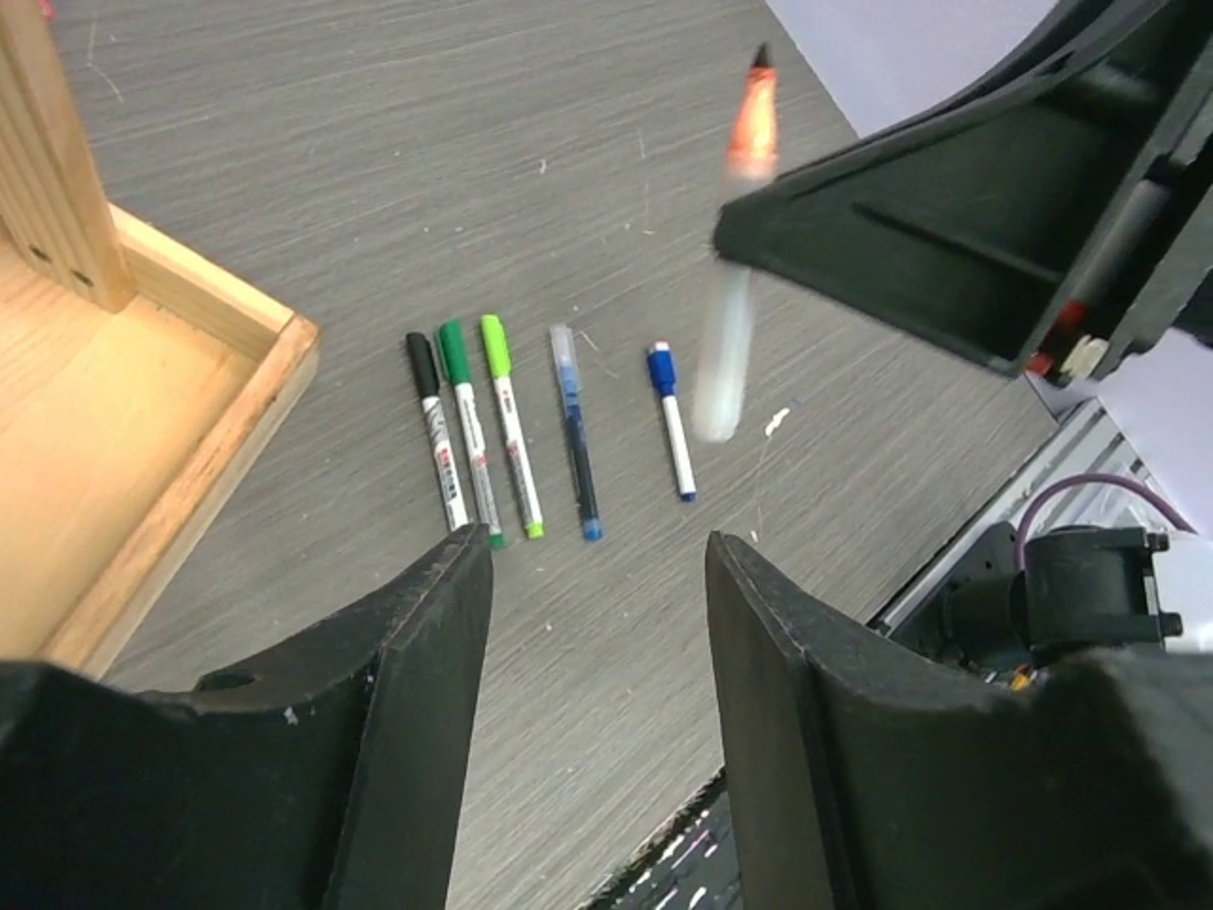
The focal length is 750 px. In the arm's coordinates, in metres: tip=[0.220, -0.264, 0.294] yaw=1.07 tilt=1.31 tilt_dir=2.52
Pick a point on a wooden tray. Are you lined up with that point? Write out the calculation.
Wooden tray: at (154, 370)
Going straight down, the gripper lands at: (388, 680)
Gap right in the picture: about -0.137 m
Gap up in the picture: about 0.144 m
Picture right, in the arm's axes = (cos(yaw), sin(yaw)) = (cos(1.07), sin(1.07)) = (0.480, 0.877)
Picture up, in the arm's axes = (-sin(yaw), cos(yaw)) = (-0.877, 0.480)
Move = gap right * picture right + gap up * picture up = -0.137 * (0.480, 0.877) + 0.144 * (-0.877, 0.480) = (-0.192, -0.051) m
New position = tip + move = (0.220, -0.264) + (-0.192, -0.051) = (0.028, -0.315) m
Length of the move = sqrt((-0.192)^2 + (-0.051)^2) = 0.199 m
Lined up (within 0.02 m)? 0.199 >= 0.02, so no
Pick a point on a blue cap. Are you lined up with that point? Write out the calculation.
Blue cap: at (658, 355)
Going straight down, the gripper lands at: (388, 680)
Gap right in the picture: about 0.150 m
Gap up in the picture: about 0.217 m
Picture right, in the arm's axes = (cos(yaw), sin(yaw)) = (cos(1.07), sin(1.07)) = (0.480, 0.877)
Picture up, in the arm's axes = (-sin(yaw), cos(yaw)) = (-0.877, 0.480)
Move = gap right * picture right + gap up * picture up = 0.150 * (0.480, 0.877) + 0.217 * (-0.877, 0.480) = (-0.118, 0.236) m
New position = tip + move = (0.220, -0.264) + (-0.118, 0.236) = (0.102, -0.028) m
Length of the move = sqrt((-0.118)^2 + 0.236^2) = 0.264 m
Lined up (within 0.02 m)? 0.264 >= 0.02, so no
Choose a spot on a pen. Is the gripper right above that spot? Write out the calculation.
Pen: at (489, 327)
Going straight down, the gripper lands at: (388, 680)
Gap right in the picture: about 0.033 m
Gap up in the picture: about 0.210 m
Picture right, in the arm's axes = (cos(yaw), sin(yaw)) = (cos(1.07), sin(1.07)) = (0.480, 0.877)
Picture up, in the arm's axes = (-sin(yaw), cos(yaw)) = (-0.877, 0.480)
Move = gap right * picture right + gap up * picture up = 0.033 * (0.480, 0.877) + 0.210 * (-0.877, 0.480) = (-0.168, 0.130) m
New position = tip + move = (0.220, -0.264) + (-0.168, 0.130) = (0.052, -0.134) m
Length of the move = sqrt((-0.168)^2 + 0.130^2) = 0.212 m
Lined up (within 0.02 m)? 0.212 >= 0.02, so no
